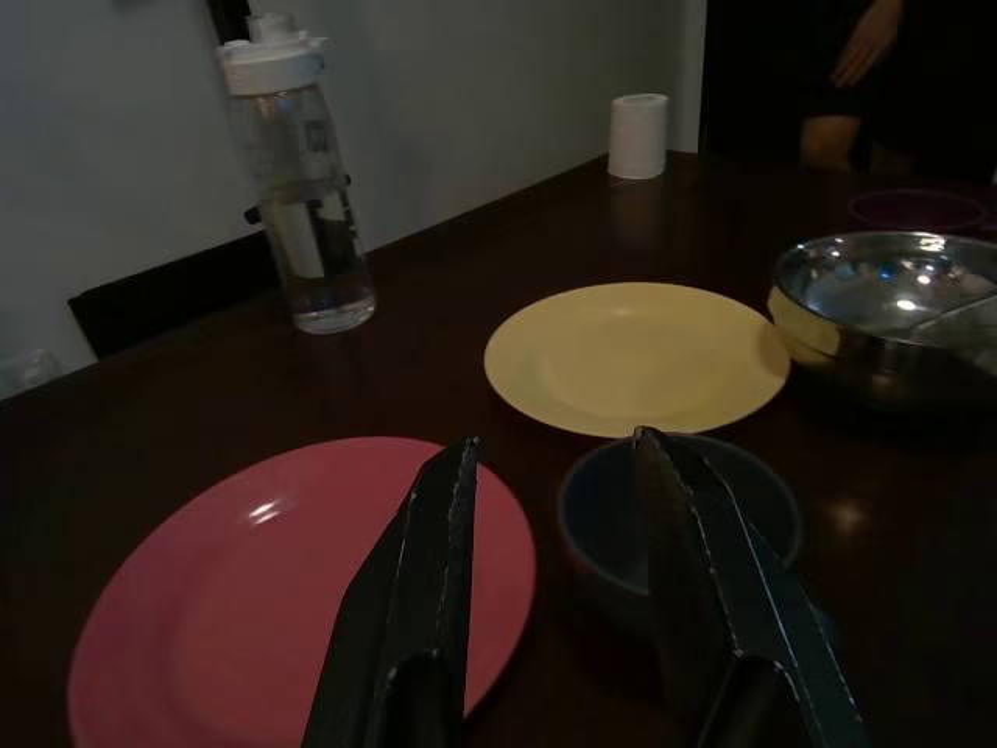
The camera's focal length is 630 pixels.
Question: In the image, to move the red plate located at (x=206, y=638) to the paper roll, is the direction down or up?
Answer: up

Question: Give the horizontal direction the red plate located at (x=206, y=638) has to move in to be centred in the image.
Answer: right

Question: Please state how far the red plate located at (x=206, y=638) has to travel left/right, up/down and forward/back, in directions relative to the camera, to get to the dark grey bowl located at (x=600, y=521). [centimetres] Count left and down and forward as positive.
Answer: [-17.7, -5.2, 0.4]

Question: Check this for me: is the paper roll narrower than 4.3 cm? Write 1 for yes and 0 for no.
Answer: 0

Question: Is the paper roll on the right-hand or left-hand side of the red plate located at (x=206, y=638) in this picture?
Answer: right

Question: Does sliding the paper roll across to the red plate located at (x=206, y=638) bring it closer to the camera or take it farther from the camera?
Answer: closer

